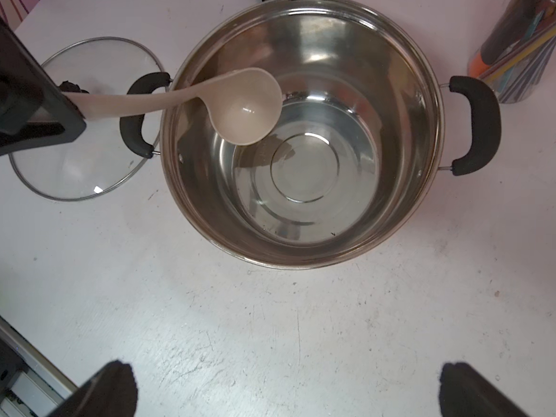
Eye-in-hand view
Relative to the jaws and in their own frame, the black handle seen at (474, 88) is 16 centimetres right, 5 centimetres up and 23 centimetres forward.
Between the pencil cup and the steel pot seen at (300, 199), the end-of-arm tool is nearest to the steel pot.
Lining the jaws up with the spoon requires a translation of 6 centimetres left and 2 centimetres up.
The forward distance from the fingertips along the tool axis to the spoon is 32 centimetres.
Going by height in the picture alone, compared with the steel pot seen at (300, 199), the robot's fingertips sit lower.
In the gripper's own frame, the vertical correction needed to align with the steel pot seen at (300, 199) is 9 centimetres down.
